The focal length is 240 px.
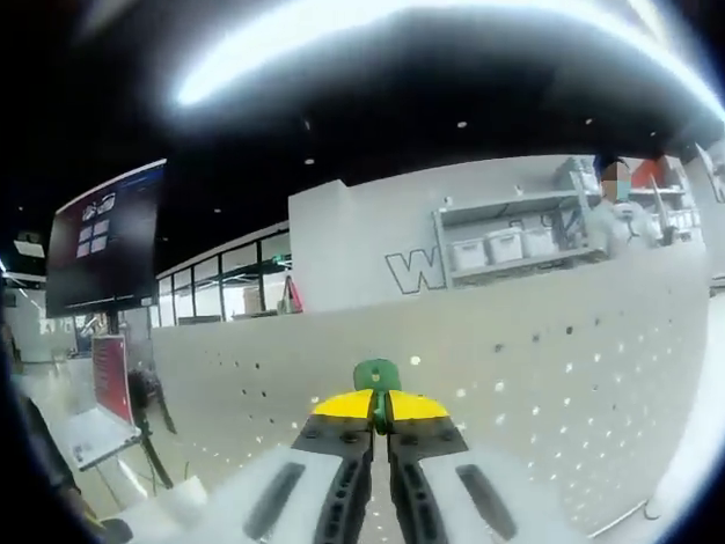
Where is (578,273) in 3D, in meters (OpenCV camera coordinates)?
(0.138, 0.000, 0.112)

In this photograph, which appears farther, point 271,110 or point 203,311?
point 203,311

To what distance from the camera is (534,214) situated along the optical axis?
2.17 meters

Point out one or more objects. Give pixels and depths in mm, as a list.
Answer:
- green hook [375, 377]: 120 mm

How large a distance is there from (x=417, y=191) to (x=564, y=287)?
2748 mm

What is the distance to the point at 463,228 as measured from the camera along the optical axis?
94.20 inches

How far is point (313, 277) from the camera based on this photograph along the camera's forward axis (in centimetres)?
279.0

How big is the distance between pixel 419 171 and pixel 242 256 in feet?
10.81

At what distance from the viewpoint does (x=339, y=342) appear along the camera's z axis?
0.514ft

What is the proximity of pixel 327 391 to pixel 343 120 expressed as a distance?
237.3 cm

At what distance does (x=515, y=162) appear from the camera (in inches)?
90.22

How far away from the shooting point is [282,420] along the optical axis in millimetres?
168

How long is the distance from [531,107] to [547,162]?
860 mm

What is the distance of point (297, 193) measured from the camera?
118.43 inches

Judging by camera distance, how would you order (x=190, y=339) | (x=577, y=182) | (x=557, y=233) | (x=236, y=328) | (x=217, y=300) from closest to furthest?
(x=236, y=328), (x=190, y=339), (x=577, y=182), (x=557, y=233), (x=217, y=300)

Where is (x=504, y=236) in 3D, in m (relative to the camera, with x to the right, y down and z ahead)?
(1.167, -0.299, 1.773)

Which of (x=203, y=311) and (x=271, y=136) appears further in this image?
(x=203, y=311)

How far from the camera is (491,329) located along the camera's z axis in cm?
12.8
